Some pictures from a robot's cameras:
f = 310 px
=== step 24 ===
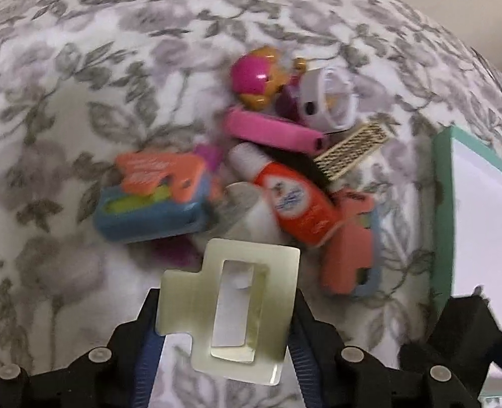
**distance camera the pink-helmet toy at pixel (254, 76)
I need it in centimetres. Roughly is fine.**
around 21cm

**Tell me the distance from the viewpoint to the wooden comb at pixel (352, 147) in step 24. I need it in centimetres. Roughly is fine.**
around 22cm

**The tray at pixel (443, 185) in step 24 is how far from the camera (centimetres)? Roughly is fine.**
around 23cm

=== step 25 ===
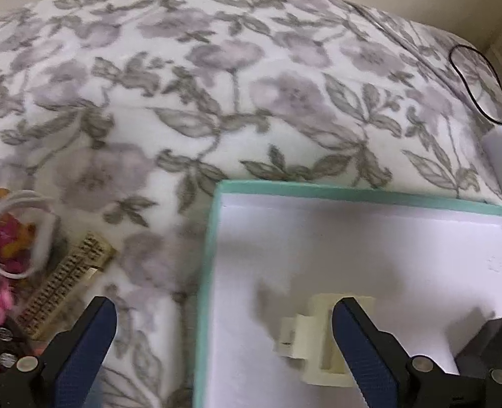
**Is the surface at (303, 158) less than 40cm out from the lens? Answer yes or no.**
yes

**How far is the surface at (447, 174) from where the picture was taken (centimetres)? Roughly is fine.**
around 24cm

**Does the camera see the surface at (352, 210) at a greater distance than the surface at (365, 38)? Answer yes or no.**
no

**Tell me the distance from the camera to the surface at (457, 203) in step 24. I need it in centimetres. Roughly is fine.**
around 24cm

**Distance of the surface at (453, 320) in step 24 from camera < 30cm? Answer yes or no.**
yes

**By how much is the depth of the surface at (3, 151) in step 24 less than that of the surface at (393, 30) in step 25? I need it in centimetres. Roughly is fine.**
14cm

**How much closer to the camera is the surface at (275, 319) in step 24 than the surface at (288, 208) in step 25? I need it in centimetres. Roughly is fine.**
10cm

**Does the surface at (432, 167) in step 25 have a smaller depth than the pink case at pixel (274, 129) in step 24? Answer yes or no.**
no

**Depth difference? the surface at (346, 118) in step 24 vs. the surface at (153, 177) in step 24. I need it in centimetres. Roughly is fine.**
around 6cm

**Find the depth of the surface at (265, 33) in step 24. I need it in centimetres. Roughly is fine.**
around 27cm

